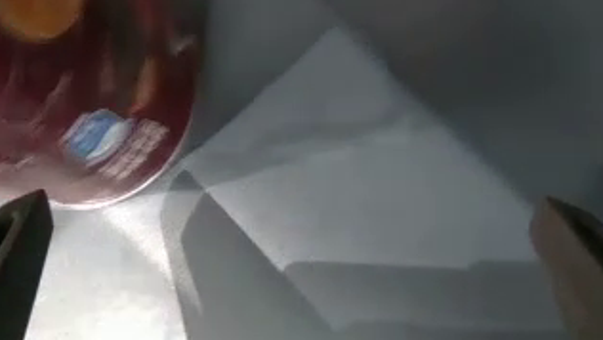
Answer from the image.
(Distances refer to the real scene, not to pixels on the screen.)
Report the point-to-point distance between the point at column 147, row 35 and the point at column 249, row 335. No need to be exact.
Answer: about 8 centimeters
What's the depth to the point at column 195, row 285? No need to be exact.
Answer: about 17 centimeters
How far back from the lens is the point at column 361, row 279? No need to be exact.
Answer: about 16 centimeters
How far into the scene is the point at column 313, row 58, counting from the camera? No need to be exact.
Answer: about 18 centimeters
